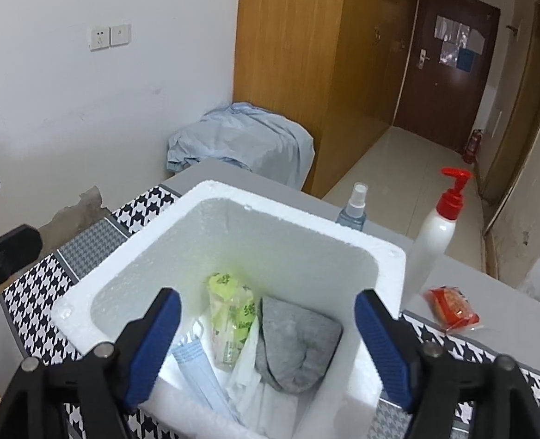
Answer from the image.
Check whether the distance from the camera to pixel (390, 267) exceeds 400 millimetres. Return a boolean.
false
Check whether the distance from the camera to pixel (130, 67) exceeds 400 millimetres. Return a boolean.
true
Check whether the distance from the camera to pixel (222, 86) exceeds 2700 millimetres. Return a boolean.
false
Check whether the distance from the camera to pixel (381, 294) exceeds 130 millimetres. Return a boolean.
true
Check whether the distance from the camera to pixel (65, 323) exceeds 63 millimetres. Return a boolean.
true
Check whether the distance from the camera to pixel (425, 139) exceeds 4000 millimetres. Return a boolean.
false
